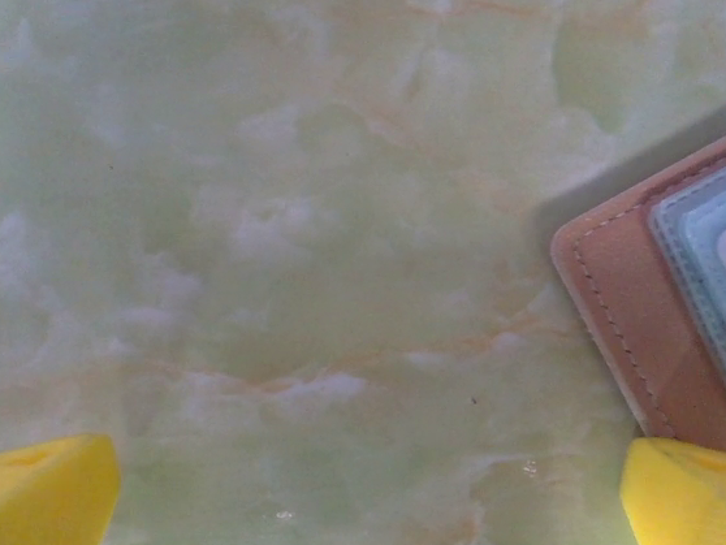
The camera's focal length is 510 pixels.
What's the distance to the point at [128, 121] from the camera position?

93 mm

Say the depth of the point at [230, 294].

95 mm

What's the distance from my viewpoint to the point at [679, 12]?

87 mm

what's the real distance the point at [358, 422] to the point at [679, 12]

92 mm

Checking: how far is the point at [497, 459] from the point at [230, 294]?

58 mm

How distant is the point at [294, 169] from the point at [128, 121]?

32 mm

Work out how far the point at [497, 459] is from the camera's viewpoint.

95 mm

